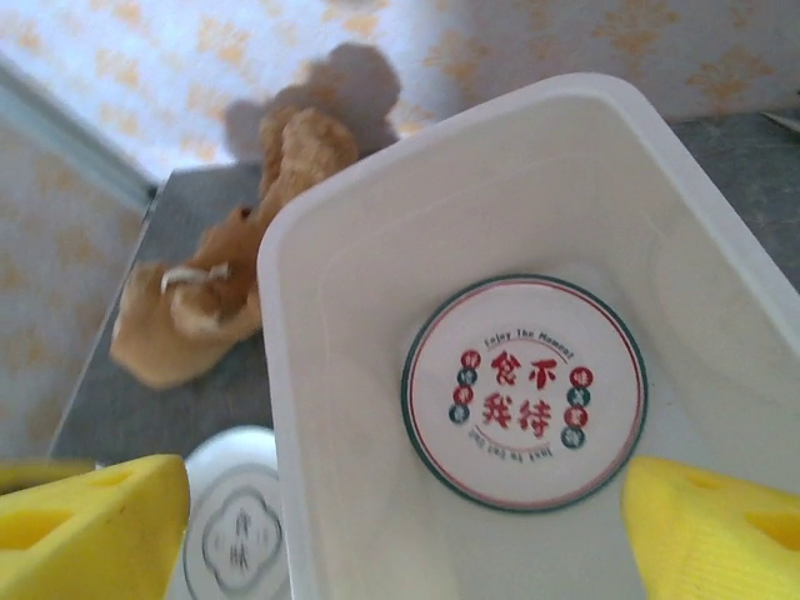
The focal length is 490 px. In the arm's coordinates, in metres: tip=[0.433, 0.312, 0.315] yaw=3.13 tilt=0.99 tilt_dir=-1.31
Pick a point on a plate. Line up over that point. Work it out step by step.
Plate: at (526, 378)
Where the gripper would land: (565, 530)
Error right in the picture ≈ -0.012 m
Error up in the picture ≈ 0.106 m
Picture right, in the arm's axes = (cos(yaw), sin(yaw)) = (cos(3.13), sin(3.13)) = (-1.000, 0.012)
Picture up, in the arm's axes = (-sin(yaw), cos(yaw)) = (-0.012, -1.000)
Move = error right × picture right + error up × picture up = -0.012 × (-1.000, 0.012) + 0.106 × (-0.012, -1.000) = (0.011, -0.106) m
Goal = tip + move = (0.433, 0.312) + (0.011, -0.106) = (0.444, 0.206) m
Length of the move = √(0.011² + (-0.106)²) = 0.107 m
Lined up to begin with (within 0.02 m)? 0.107 ≥ 0.02, so no
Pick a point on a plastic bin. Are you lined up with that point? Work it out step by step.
Plastic bin: at (563, 178)
Where the gripper would land: (565, 530)
Error right in the picture ≈ 0.041 m
Error up in the picture ≈ 0.206 m
Picture right, in the arm's axes = (cos(yaw), sin(yaw)) = (cos(3.13), sin(3.13)) = (-1.000, 0.012)
Picture up, in the arm's axes = (-sin(yaw), cos(yaw)) = (-0.012, -1.000)
Move = error right × picture right + error up × picture up = 0.041 × (-1.000, 0.012) + 0.206 × (-0.012, -1.000) = (-0.043, -0.206) m
Goal = tip + move = (0.433, 0.312) + (-0.043, -0.206) = (0.390, 0.106) m
Length of the move = √((-0.043)² + (-0.206)²) = 0.210 m
Lined up (within 0.02 m)? 0.210 ≥ 0.02, so no
